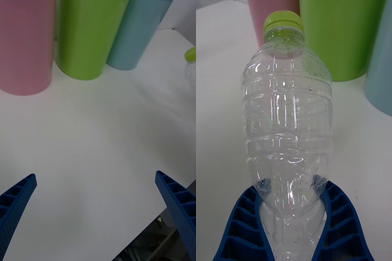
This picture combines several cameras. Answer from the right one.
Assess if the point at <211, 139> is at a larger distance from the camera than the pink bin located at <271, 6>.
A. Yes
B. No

B.

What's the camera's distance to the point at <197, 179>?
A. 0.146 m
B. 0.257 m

B.

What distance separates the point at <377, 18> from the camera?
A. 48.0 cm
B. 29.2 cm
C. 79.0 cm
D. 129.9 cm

B.

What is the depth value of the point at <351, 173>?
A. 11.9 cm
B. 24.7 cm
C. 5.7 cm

B.

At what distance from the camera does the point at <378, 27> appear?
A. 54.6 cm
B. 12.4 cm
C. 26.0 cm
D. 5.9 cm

C.

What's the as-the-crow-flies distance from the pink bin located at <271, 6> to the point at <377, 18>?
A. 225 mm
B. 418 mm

A.

